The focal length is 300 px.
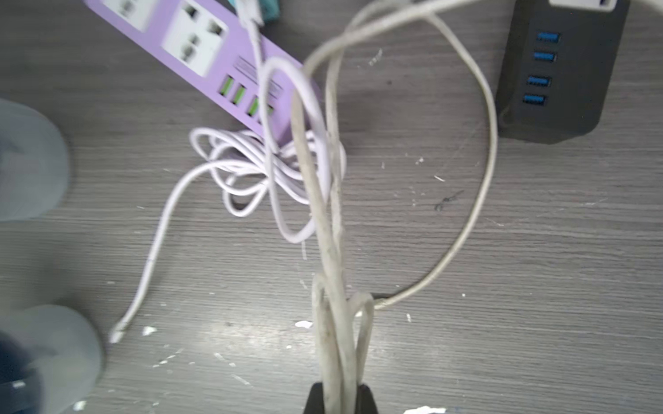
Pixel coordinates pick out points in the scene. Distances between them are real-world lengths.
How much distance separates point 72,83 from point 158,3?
11.7 centimetres

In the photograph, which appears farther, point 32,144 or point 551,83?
point 32,144

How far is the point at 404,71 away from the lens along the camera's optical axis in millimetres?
205

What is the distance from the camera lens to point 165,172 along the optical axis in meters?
0.247

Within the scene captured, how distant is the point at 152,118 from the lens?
247 mm

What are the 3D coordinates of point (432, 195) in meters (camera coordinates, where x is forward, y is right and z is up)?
(0.205, 0.071, 0.007)

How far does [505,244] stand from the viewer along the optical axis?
0.197 meters

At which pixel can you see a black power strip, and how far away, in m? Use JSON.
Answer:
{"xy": [557, 67], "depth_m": 0.161}

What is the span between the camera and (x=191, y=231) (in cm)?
24.6

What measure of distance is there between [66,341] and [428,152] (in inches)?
12.26

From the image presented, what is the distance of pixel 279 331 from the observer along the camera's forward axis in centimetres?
23.5

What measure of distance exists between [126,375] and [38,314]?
0.269 ft

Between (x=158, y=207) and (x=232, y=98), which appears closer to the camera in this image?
(x=232, y=98)

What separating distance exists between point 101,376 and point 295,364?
18.4 centimetres

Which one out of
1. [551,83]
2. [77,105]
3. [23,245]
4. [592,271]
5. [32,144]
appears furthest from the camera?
[23,245]

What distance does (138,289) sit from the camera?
0.837 feet

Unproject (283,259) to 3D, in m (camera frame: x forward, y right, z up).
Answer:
(0.231, -0.037, -0.039)

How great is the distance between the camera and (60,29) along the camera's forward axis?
259 millimetres
